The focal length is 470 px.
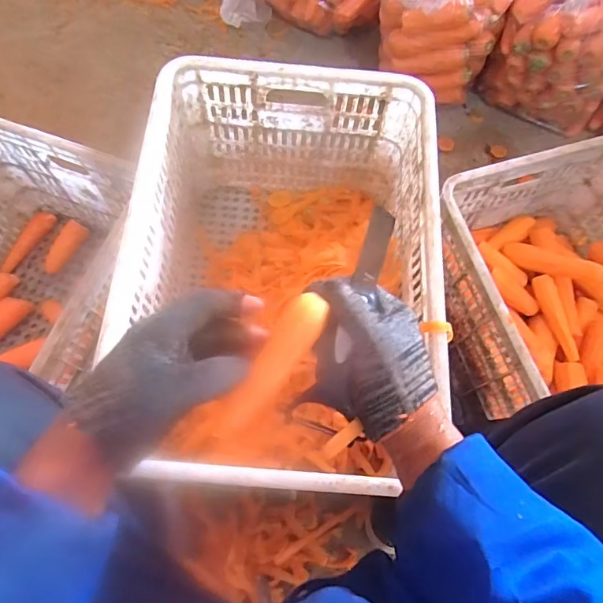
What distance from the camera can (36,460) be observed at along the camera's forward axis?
296 millimetres

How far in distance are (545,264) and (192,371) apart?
2.419 ft

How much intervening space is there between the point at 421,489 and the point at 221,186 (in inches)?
31.42

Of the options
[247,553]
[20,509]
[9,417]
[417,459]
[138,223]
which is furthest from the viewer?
[247,553]

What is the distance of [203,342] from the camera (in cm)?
36.0

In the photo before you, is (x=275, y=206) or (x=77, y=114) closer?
(x=275, y=206)

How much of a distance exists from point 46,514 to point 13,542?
21 millimetres

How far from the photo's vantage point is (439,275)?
60.6cm

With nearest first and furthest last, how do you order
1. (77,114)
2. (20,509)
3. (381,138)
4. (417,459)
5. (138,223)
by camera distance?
(20,509) < (417,459) < (138,223) < (381,138) < (77,114)

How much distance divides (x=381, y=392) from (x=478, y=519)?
0.333 feet

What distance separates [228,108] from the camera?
0.807 metres

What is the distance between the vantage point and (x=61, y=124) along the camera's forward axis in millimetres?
1127

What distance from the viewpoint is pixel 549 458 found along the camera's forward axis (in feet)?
1.290

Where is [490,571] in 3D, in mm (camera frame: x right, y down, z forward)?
(117, 166, 291)

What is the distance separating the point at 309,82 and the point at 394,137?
0.614 ft

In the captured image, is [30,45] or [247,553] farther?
[30,45]

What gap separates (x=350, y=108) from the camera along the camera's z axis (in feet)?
2.593

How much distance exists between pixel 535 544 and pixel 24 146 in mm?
879

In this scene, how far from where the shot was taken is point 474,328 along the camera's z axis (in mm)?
765

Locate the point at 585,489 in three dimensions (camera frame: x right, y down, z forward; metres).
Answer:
(0.230, 0.152, 0.384)

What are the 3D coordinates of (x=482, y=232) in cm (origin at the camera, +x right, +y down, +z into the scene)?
(33.7, -12.8, 88.3)

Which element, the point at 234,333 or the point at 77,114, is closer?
the point at 234,333

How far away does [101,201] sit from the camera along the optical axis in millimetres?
852
